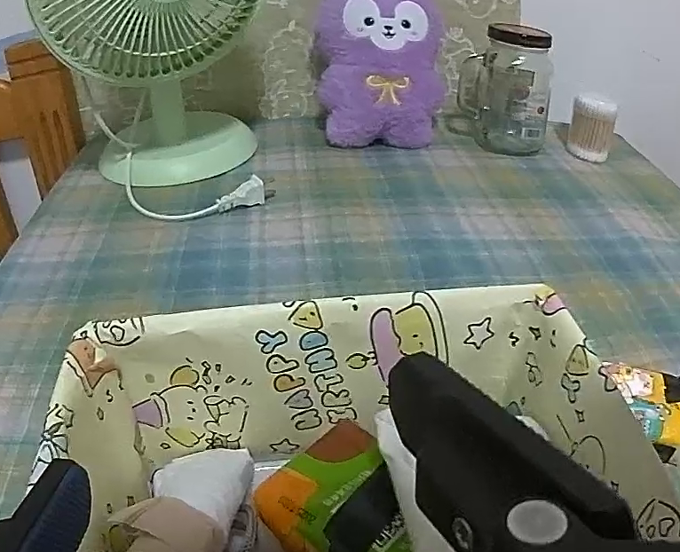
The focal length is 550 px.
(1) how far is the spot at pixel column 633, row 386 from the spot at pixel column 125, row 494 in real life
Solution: About 25.9 cm.
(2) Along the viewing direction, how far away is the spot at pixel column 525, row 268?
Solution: About 40.8 cm.
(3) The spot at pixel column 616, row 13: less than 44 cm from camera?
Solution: No.
